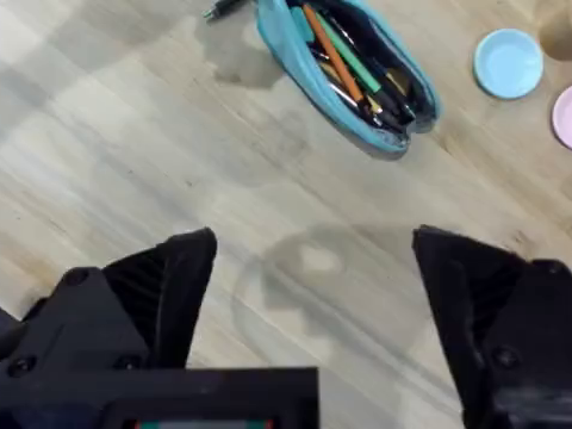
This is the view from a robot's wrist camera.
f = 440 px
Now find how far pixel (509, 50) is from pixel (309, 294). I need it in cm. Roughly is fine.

36 cm

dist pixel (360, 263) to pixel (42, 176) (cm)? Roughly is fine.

37 cm

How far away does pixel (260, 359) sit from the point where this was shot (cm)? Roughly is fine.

51 cm

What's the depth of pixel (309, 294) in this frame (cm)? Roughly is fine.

50 cm

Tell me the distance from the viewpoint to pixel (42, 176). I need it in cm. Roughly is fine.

51 cm

